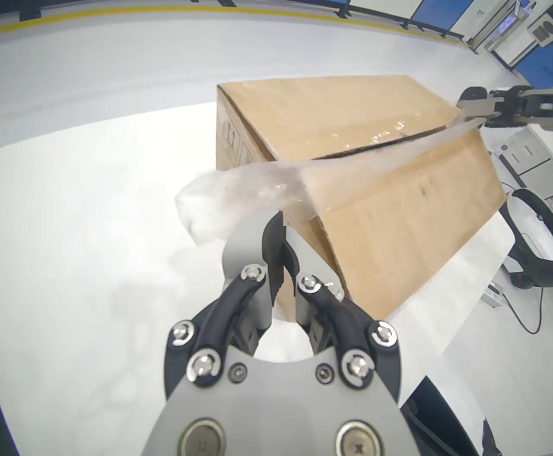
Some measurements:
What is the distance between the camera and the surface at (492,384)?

It's 108.8 cm away.

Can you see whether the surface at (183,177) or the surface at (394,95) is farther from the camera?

That's the surface at (183,177).

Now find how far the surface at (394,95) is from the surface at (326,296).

approx 28.0 cm

